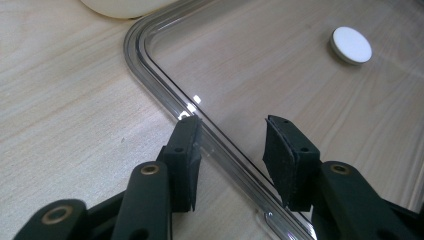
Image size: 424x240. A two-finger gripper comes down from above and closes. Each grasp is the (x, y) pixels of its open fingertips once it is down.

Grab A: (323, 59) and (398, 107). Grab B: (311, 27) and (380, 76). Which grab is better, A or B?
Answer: B

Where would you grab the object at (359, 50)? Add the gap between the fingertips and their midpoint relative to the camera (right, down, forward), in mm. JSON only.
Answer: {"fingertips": [[322, 25], [373, 73]], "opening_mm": 58, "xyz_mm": [116, -60, 183]}

